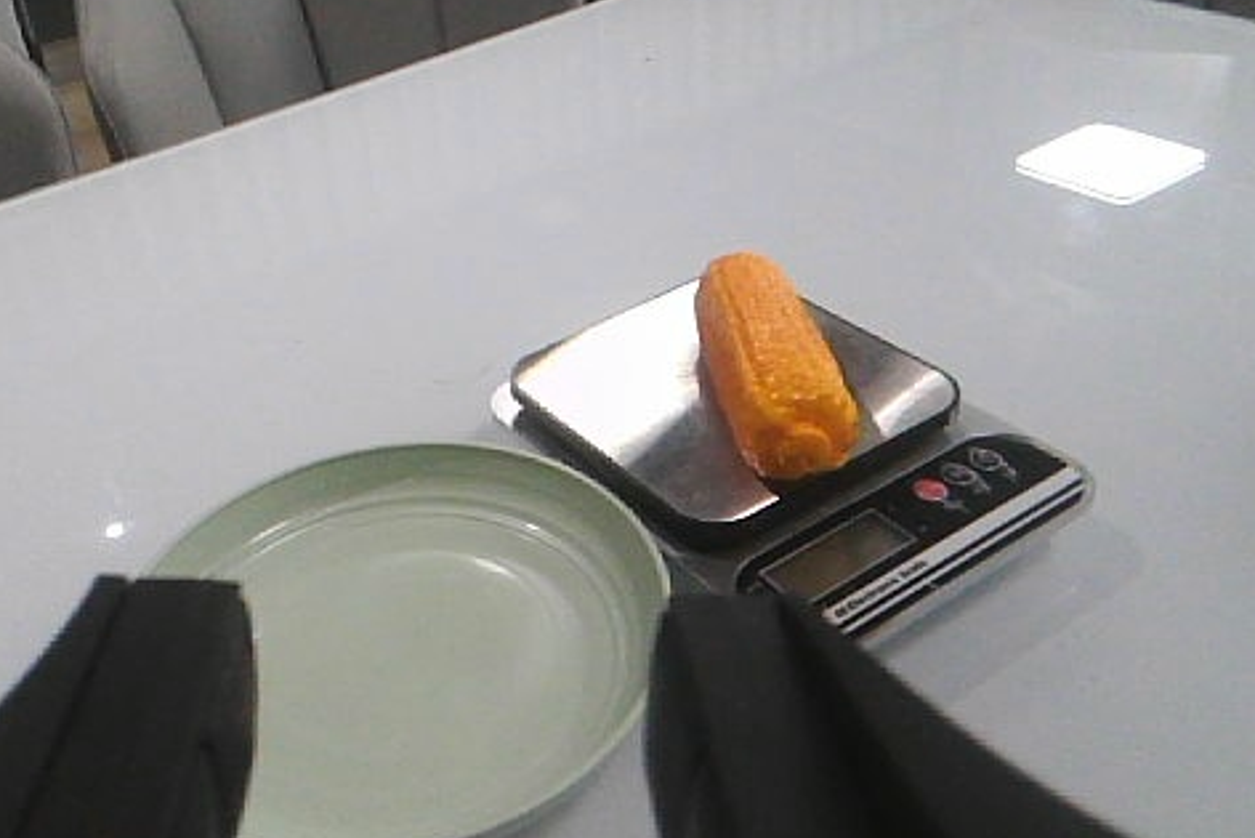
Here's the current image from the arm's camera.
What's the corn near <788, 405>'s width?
It's about 45 mm across.
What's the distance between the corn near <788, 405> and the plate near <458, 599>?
Around 140 mm.
